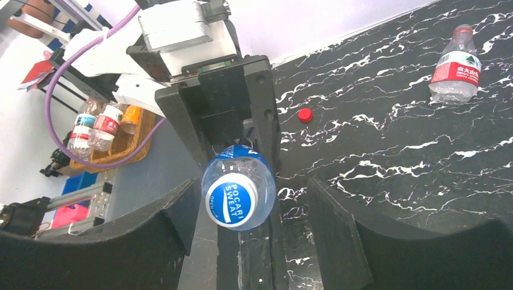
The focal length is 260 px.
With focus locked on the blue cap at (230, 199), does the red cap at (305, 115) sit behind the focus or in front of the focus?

behind the focus

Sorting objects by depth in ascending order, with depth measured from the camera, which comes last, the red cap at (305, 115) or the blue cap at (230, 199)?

the red cap

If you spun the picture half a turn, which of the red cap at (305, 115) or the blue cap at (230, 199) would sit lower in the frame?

the red cap

